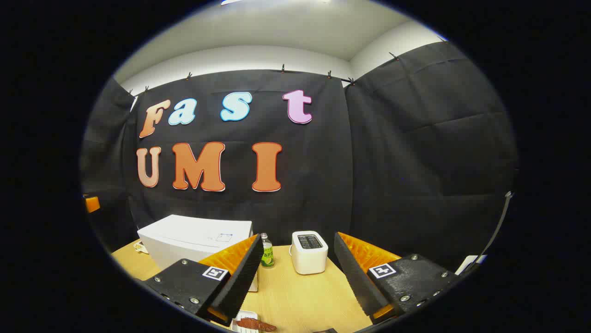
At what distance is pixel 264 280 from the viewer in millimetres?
425

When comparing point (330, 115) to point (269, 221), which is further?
point (330, 115)

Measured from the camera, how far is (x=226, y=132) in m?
0.78

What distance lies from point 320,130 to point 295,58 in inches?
35.73

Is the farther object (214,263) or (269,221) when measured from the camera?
(269,221)

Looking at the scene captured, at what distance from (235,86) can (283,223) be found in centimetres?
108.8

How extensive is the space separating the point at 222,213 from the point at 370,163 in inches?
37.85

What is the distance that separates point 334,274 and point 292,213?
490mm

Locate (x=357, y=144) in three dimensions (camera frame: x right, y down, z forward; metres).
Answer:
(0.427, -0.207, 0.950)

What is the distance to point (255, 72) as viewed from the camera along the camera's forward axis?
84.0 cm

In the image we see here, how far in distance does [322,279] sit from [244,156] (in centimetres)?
80.4

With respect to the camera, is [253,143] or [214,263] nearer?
[214,263]

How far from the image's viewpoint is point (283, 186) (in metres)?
0.86

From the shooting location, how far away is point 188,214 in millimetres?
711

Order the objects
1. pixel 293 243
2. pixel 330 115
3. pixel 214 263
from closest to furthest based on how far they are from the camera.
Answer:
pixel 214 263 → pixel 293 243 → pixel 330 115

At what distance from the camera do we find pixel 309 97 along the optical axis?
0.94m

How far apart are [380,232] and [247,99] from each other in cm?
123.1

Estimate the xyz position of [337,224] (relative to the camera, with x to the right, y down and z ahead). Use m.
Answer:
(0.280, 0.416, 0.918)

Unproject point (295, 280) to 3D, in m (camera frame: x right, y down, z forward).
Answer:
(-0.002, 0.495, 0.430)

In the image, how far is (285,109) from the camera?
886mm

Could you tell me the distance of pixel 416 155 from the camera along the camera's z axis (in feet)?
1.78

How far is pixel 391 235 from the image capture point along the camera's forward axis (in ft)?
1.98

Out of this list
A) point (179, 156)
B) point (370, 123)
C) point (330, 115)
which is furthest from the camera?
point (330, 115)
